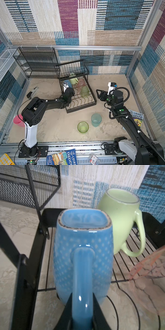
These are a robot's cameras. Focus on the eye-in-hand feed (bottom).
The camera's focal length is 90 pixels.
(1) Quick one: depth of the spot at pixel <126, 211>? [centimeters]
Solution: 13.2 centimeters
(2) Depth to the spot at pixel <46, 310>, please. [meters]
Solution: 0.152 meters
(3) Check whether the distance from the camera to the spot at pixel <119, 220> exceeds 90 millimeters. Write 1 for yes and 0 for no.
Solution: 1
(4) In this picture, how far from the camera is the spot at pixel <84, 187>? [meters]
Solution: 0.276 meters
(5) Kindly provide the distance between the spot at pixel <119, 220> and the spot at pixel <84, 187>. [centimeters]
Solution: 19.7 centimeters
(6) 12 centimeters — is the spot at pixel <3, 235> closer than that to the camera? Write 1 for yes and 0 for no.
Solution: 1
